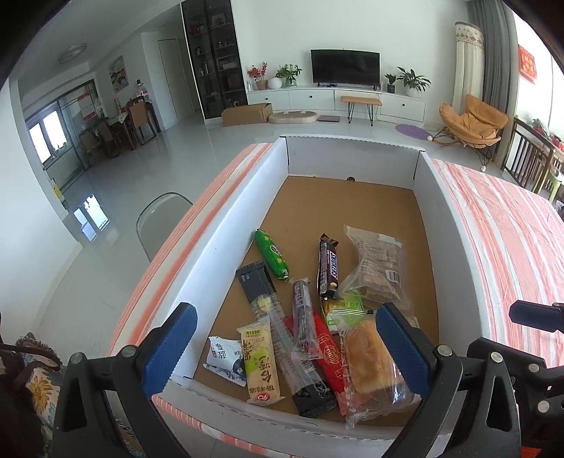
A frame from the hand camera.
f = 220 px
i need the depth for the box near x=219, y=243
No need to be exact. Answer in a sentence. Looking through the camera, the box near x=219, y=243 is about 24 centimetres away.
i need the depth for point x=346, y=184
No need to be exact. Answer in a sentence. Looking through the camera, point x=346, y=184 is about 43 centimetres away.
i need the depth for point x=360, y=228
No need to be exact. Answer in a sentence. Looking through the camera, point x=360, y=228 is about 34 centimetres away.
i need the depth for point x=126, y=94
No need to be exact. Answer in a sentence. Looking through the camera, point x=126, y=94 is about 269 centimetres away.
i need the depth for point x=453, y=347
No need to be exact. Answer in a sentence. Looking through the camera, point x=453, y=347 is about 16 centimetres away.
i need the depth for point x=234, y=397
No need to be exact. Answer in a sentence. Looking through the camera, point x=234, y=397 is about 19 centimetres away.
